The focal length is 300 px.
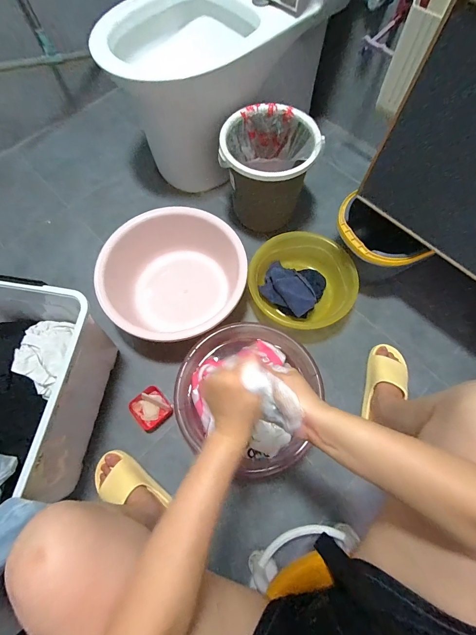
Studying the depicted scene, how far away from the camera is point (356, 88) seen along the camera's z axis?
0.996m

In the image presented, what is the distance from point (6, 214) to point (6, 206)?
0.137 feet

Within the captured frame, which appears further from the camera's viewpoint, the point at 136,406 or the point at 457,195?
the point at 136,406

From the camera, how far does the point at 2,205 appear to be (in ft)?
3.434

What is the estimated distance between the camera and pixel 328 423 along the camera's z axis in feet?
1.101

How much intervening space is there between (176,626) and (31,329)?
25.49 inches

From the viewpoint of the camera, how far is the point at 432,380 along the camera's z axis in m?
0.785

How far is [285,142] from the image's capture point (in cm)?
87.0

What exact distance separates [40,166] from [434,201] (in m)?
1.275

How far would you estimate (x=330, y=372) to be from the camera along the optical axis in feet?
2.545

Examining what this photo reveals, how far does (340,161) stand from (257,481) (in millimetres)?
1078

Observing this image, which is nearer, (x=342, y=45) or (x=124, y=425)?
(x=124, y=425)

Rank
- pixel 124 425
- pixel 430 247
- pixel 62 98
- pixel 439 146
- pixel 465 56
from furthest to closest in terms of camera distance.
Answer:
pixel 62 98 > pixel 124 425 > pixel 430 247 > pixel 439 146 > pixel 465 56

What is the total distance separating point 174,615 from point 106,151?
127.3 cm

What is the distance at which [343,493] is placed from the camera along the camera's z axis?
684 millimetres

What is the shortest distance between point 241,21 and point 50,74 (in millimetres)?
729

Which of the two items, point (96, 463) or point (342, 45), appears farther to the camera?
point (342, 45)

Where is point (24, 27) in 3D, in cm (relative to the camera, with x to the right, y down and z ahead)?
(-68.9, -93.6, 96.1)

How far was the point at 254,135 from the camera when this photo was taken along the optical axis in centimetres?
84.8

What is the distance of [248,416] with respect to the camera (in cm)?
35.7

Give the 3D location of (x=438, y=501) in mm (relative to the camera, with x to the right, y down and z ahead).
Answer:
(196, 180, 291)

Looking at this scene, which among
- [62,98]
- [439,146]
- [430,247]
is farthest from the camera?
[62,98]

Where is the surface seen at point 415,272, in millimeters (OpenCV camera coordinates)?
(513, -130, 857)
